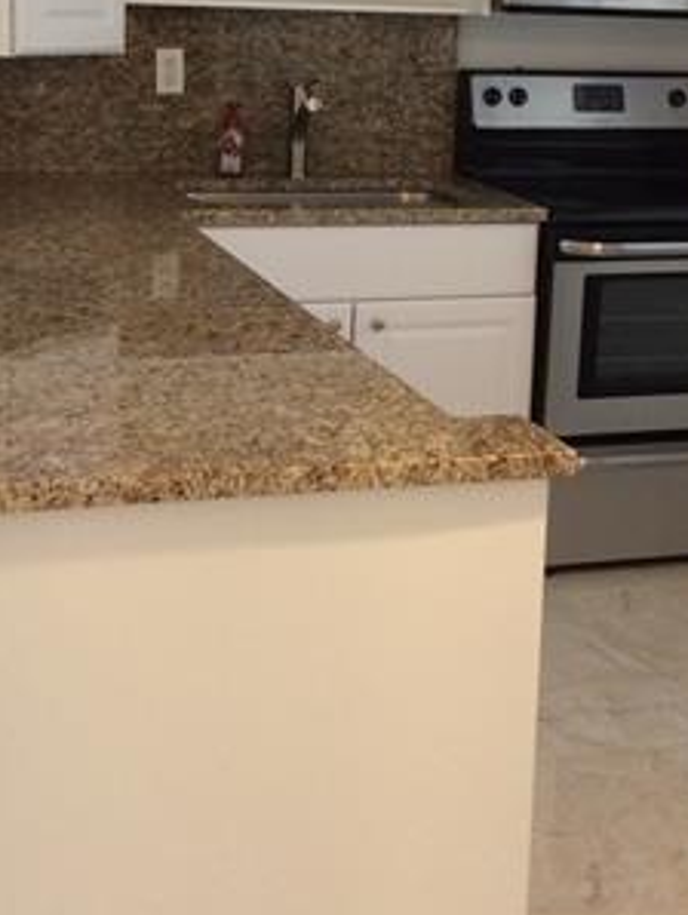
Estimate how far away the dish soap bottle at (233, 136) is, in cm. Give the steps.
Opposite edges: (230, 101), (230, 179)
True size ≈ 19.7 cm
Apparent size = 179 − 101 = 78 px
Focal length ≈ 1700 px
Depth = focal length × true size ÷ apparent size = 1700 × 19.7 ÷ 78 = 429.4 cm
